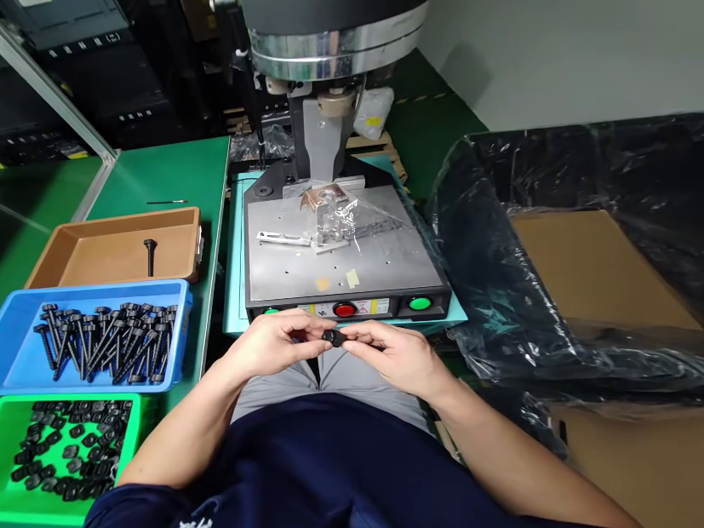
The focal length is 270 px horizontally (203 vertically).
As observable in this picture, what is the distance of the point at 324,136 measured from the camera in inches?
13.02

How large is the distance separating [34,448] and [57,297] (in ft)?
1.194

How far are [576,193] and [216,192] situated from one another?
91.1 cm

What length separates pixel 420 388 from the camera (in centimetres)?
29.7

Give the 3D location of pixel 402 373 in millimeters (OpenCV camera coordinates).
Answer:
(50, 155, 301)

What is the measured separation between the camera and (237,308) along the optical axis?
1.853ft

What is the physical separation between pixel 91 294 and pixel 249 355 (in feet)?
1.583

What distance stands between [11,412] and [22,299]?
0.915 ft

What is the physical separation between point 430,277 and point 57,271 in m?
0.828

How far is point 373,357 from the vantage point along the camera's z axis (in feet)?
1.030

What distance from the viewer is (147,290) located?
44.2 centimetres

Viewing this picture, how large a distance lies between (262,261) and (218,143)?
0.651 meters

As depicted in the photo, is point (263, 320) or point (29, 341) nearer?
point (263, 320)

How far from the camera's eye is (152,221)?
538mm

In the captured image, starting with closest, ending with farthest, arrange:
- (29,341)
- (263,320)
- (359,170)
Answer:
1. (263,320)
2. (29,341)
3. (359,170)

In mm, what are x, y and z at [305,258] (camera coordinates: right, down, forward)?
(-99, -16, 565)

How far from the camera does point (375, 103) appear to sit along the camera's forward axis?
174.6 cm

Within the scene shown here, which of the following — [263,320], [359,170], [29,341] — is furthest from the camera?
[359,170]

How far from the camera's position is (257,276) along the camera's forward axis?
52.4cm

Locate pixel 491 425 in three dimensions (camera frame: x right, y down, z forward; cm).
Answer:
(13.2, 21.4, 30.4)

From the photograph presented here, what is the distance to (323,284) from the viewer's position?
1.727 feet

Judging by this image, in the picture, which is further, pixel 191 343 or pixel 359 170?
pixel 359 170

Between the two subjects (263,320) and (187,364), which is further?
(187,364)
